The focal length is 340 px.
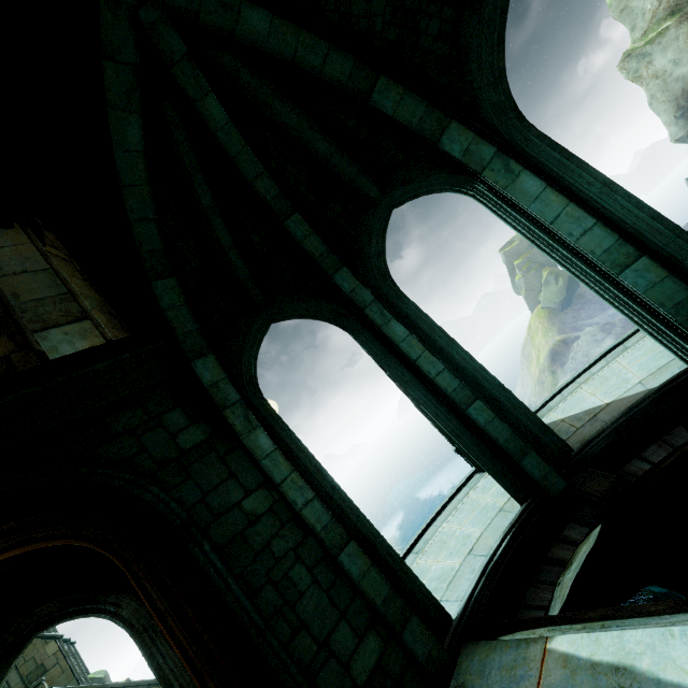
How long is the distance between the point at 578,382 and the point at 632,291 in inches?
172

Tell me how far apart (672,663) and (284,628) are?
358 centimetres

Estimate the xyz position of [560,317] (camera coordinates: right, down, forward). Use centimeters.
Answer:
(3861, -469, 6131)

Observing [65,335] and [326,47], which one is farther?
[326,47]

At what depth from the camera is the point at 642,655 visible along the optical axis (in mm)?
2867

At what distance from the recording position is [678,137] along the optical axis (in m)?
34.9

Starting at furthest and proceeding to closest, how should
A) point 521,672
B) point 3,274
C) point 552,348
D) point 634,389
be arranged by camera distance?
point 552,348, point 634,389, point 3,274, point 521,672

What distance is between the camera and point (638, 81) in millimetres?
36031

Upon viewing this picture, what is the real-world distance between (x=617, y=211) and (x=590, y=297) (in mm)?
67996

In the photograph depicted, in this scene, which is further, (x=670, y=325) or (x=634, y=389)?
(x=634, y=389)

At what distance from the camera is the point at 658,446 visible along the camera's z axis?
5.52 metres

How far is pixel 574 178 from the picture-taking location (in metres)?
5.22

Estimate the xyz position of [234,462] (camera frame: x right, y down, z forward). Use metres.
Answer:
(-1.56, 1.70, 4.93)

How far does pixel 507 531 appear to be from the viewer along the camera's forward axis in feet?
18.8

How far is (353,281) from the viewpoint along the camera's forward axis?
260 inches

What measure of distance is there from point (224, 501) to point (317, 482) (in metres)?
1.49

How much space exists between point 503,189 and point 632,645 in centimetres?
576

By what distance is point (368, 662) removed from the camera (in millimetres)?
4113

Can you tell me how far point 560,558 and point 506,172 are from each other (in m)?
6.04

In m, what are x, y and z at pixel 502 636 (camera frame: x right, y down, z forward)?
(2.05, 3.79, 4.45)

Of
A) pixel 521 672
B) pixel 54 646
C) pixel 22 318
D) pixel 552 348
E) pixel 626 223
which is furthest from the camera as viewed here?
pixel 552 348

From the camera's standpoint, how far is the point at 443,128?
5.54 metres

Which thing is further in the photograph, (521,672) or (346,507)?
(346,507)
